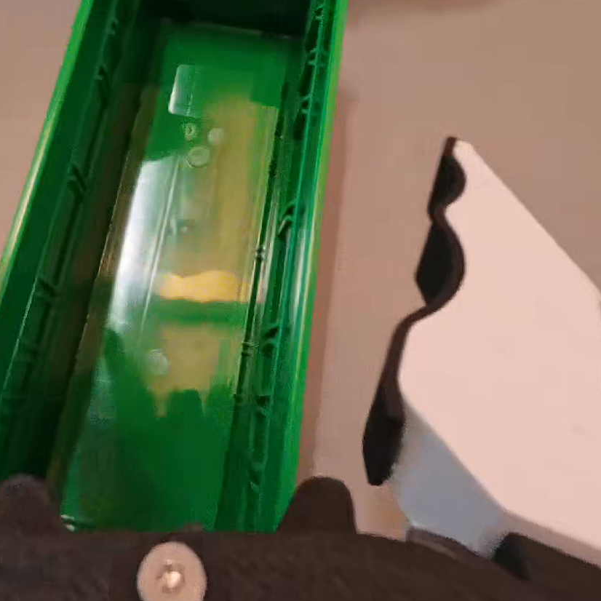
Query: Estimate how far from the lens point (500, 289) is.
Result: 0.094 meters
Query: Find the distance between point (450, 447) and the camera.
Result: 0.074 meters
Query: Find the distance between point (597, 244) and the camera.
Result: 0.361 meters
